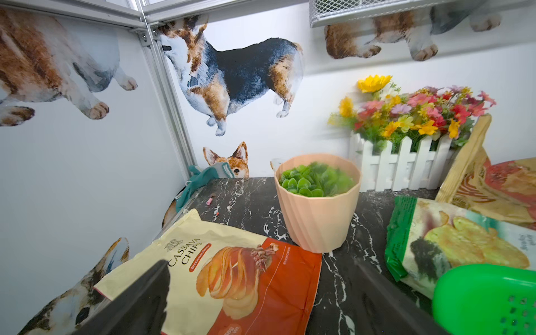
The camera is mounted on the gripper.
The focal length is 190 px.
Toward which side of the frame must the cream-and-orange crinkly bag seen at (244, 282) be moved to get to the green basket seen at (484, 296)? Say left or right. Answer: right
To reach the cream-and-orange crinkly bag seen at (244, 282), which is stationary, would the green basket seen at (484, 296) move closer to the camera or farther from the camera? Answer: farther
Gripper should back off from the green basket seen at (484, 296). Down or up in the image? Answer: up
